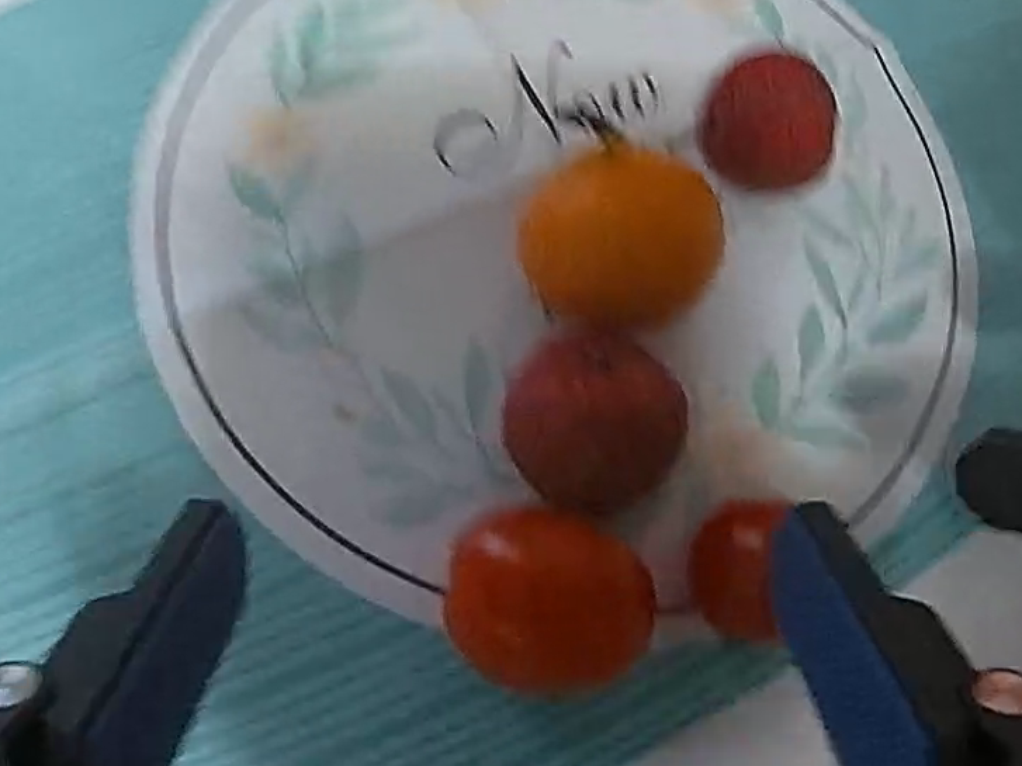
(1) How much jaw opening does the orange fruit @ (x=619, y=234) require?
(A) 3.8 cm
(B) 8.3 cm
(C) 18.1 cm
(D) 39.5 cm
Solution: (A)
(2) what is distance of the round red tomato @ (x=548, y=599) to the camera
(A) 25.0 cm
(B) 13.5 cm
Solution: (B)
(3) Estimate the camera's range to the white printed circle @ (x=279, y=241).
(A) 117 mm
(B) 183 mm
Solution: (B)
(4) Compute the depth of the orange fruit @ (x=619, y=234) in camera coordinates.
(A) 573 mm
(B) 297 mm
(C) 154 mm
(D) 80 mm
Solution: (C)
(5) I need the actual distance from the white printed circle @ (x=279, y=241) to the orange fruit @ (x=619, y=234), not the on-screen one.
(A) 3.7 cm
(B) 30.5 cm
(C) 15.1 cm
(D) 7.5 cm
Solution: (D)
